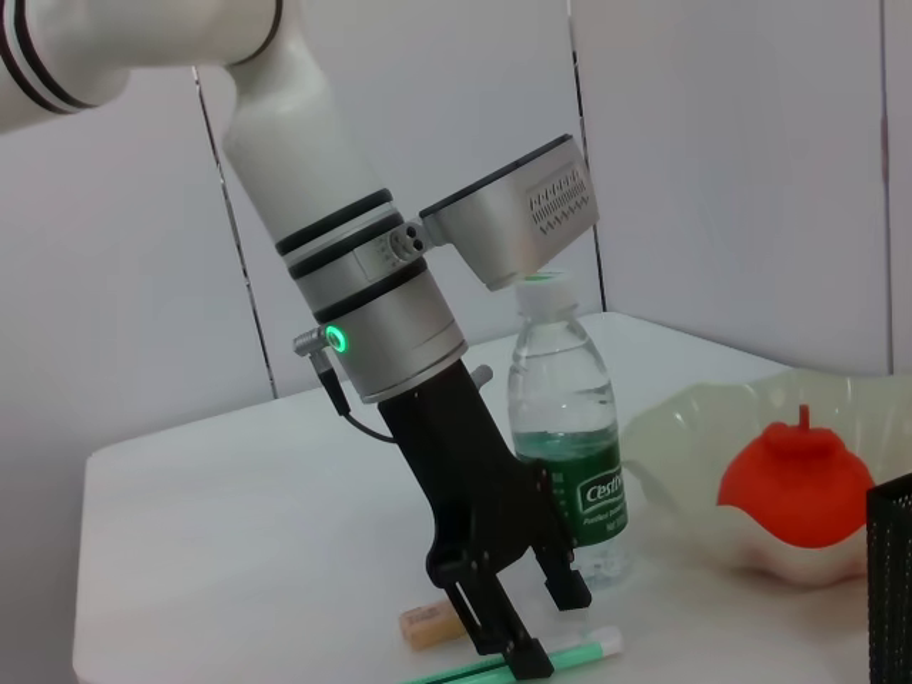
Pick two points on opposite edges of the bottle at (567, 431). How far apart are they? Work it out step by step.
Actual size ≈ 5.6 cm
Edges: (514, 437), (616, 426)
Size in the image = sqrt((616 - 514)^2 + (437 - 426)^2) = 103 px
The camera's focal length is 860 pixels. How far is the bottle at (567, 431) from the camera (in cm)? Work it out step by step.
Depth = focal length * actual size / size in the image = 860 * 5.6 / 103 = 46.8 cm
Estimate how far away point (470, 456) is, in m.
0.393
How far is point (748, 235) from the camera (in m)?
0.793
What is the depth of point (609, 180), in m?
0.969
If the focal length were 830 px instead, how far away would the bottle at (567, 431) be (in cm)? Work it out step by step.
Depth = focal length * actual size / size in the image = 830 * 5.6 / 103 = 45.1 cm
